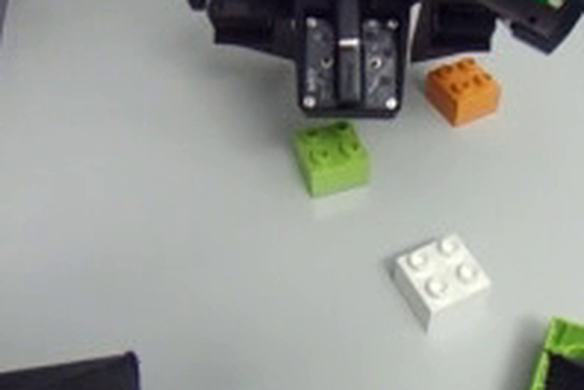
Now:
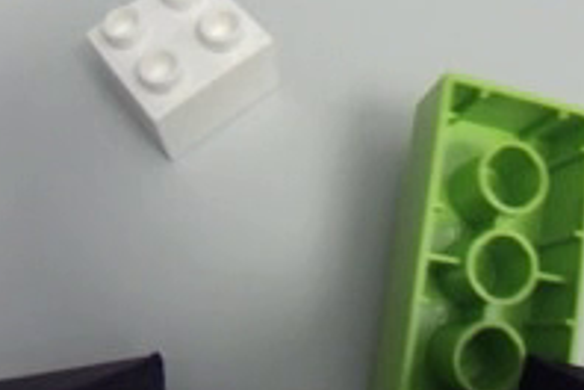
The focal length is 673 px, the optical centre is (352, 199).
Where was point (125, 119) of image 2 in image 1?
[405, 305]
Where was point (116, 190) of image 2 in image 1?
[396, 340]
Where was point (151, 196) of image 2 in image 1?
[415, 347]
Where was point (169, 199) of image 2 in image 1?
[424, 350]
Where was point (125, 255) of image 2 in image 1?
[398, 373]
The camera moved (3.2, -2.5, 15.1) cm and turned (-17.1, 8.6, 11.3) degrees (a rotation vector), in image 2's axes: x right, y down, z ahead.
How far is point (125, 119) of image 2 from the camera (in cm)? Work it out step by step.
In image 1: (405, 305)
Lens distortion: too large to triangulate
Depth ≈ 15.4 cm
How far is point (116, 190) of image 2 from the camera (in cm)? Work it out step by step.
In image 1: (396, 340)
Lens distortion: too large to triangulate
Depth ≈ 14.6 cm
